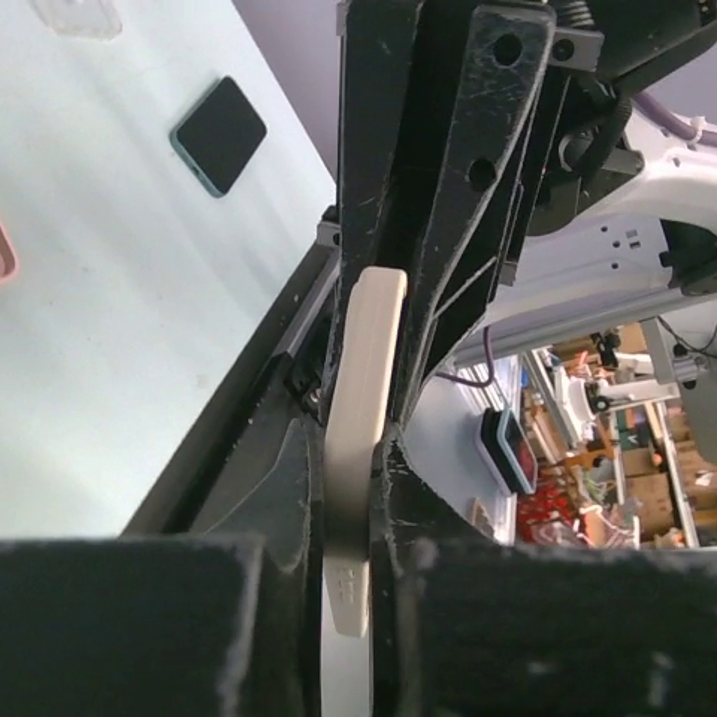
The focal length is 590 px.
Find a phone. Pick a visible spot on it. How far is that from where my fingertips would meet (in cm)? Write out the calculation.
Where the fingertips would meet: pixel (347, 432), depth ≈ 14.9 cm
Phone: pixel (221, 133), depth ≈ 57.0 cm
Ahead = object depth - fingertip depth = 57.0 - 14.9 = 42.1 cm
Right of the fingertips ≈ -12.8 cm
Down from the fingertips ≈ -24.3 cm
Distance = sqrt(ahead^2 + right^2 + down^2) = sqrt(42.1^2 + (-12.8)^2 + (-24.3)^2) = 50.3 cm
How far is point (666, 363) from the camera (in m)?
1.018
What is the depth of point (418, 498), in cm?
9.3
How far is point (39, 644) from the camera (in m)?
0.031
